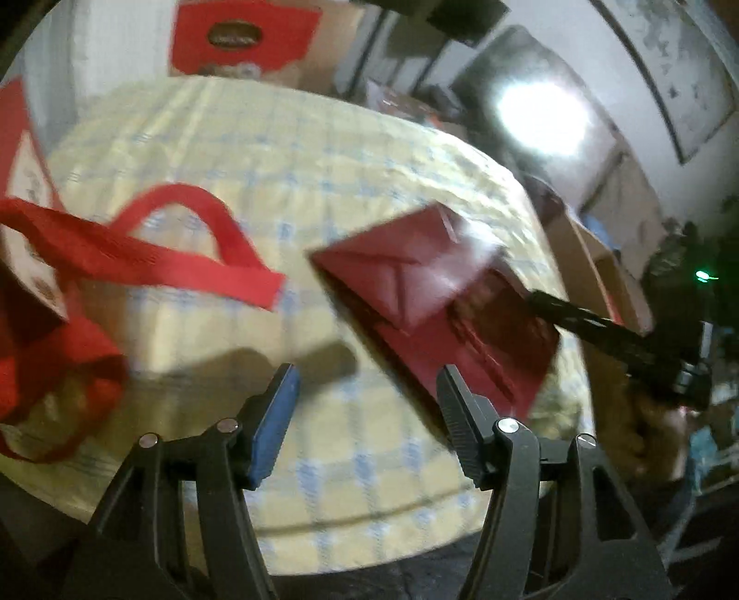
- What's the range from the camera to the surface at (319, 372), in millimeters? Return JSON.
- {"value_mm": 141}
- Does the surface at (326, 295) lie beyond 110 millimetres of the camera? Return JSON.
- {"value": true}
- Farther one, the surface at (286, 267) or the surface at (503, 287)? Return JSON.
- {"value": "surface at (503, 287)"}
- Camera-to-surface at (356, 395) range, in millimeters? Return JSON.
- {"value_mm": 142}
- is the camera less than 80 millimetres away from the surface at (156, 232)
Return JSON.
- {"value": false}
- Find the distance between the surface at (197, 252) and the camera. Report lengths in millimeters. Return JSON.
- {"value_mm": 141}
